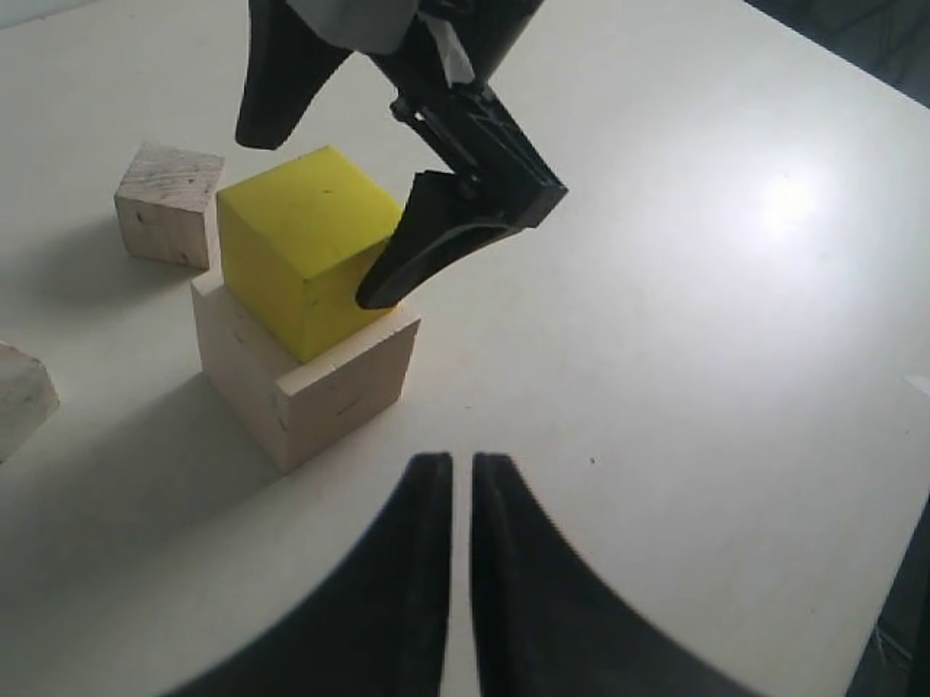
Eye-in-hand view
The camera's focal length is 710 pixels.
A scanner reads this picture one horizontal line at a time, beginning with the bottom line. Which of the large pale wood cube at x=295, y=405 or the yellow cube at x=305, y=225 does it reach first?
The large pale wood cube
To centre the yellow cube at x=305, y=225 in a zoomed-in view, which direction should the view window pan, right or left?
Left
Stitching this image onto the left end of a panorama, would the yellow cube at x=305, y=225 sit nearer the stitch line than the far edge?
No
